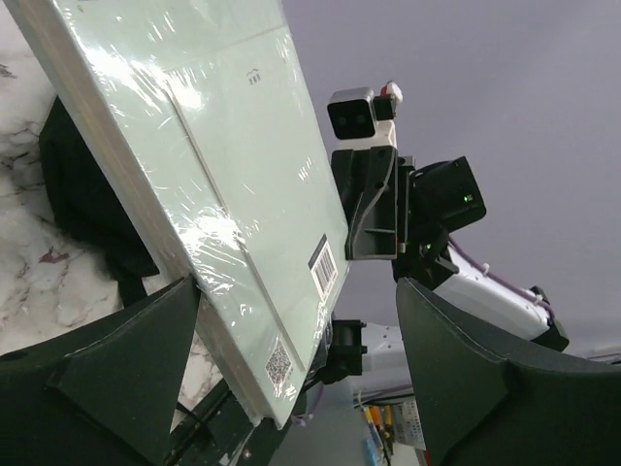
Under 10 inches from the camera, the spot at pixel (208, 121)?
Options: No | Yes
Yes
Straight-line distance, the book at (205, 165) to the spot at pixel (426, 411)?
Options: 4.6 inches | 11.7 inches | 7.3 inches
4.6 inches
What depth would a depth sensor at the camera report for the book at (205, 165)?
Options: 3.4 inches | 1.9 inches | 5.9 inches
5.9 inches
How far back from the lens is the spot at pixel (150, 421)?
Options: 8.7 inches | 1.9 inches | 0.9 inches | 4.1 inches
4.1 inches
